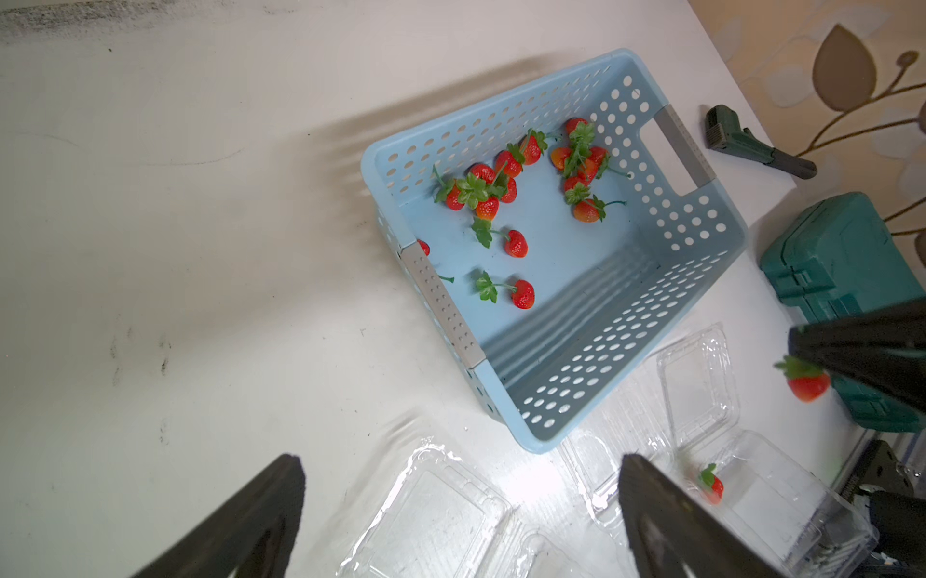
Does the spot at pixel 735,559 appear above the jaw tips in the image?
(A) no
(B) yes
A
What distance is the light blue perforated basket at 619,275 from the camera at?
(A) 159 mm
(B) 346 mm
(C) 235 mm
B
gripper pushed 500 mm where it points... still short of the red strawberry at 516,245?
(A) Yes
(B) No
B
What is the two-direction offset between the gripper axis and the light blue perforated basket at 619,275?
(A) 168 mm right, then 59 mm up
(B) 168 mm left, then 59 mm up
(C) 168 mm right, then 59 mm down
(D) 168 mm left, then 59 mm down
C
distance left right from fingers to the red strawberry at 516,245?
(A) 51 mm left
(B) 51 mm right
B
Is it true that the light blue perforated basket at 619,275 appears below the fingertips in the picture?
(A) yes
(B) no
B
